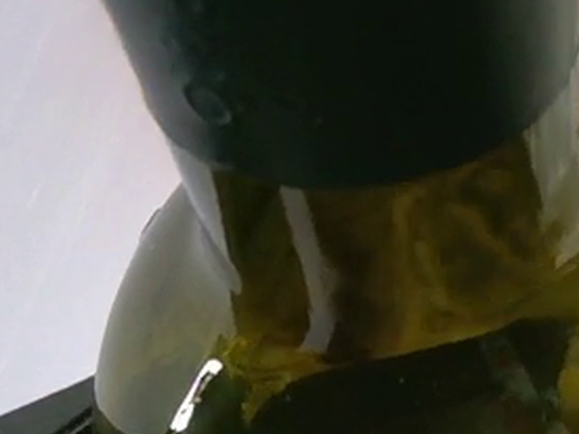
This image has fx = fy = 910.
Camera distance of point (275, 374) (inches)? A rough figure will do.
Roughly 3 inches
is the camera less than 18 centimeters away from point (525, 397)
Yes
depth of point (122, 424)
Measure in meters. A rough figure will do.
Roughly 0.10 meters
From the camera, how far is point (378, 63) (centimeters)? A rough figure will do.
Roughly 6 centimeters
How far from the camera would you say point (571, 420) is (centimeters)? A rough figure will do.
Roughly 8 centimeters
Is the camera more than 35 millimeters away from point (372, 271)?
Yes
